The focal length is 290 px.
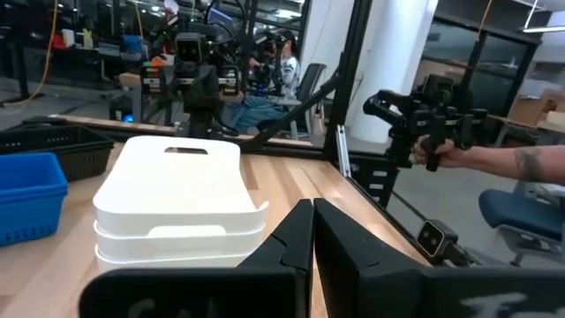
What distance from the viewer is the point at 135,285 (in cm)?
3.6

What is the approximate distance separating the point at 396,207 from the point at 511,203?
3.517 feet

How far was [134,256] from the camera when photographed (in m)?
0.250

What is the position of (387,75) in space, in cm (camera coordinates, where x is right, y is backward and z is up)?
(144.0, -402.9, 122.1)

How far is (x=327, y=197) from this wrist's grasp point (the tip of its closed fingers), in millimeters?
502

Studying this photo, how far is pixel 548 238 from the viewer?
1.448m

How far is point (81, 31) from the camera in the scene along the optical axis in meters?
3.321

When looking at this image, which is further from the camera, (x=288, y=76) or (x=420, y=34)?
(x=420, y=34)

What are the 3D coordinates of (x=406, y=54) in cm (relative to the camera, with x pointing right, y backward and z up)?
(167.3, -392.1, 148.4)

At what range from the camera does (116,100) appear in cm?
251.7

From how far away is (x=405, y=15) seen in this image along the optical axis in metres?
3.793

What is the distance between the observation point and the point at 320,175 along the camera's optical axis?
28.27 inches

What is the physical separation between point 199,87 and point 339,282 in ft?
1.667

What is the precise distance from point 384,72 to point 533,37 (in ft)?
8.762

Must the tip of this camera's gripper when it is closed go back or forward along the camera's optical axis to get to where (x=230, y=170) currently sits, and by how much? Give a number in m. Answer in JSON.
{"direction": "forward", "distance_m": 0.275}

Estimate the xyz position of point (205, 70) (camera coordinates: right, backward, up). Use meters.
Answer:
(-0.149, -0.532, 0.171)

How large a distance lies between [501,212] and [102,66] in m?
4.220

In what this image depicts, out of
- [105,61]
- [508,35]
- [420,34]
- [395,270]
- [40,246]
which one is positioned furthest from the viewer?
[508,35]

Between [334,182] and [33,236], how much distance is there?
21.72 inches

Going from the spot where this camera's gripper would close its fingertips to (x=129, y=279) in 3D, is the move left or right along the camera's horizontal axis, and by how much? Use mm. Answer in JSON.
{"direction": "left", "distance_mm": 30}

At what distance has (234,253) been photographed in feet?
0.910

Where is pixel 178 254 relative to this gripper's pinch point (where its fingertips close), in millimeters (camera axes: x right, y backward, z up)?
(-107, -151, -66)

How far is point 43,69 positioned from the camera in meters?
3.417

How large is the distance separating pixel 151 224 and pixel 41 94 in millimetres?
4444

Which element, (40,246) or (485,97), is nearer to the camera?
(40,246)

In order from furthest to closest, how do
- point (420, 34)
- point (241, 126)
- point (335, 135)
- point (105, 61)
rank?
1. point (420, 34)
2. point (105, 61)
3. point (241, 126)
4. point (335, 135)

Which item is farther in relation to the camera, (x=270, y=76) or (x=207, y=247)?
(x=270, y=76)
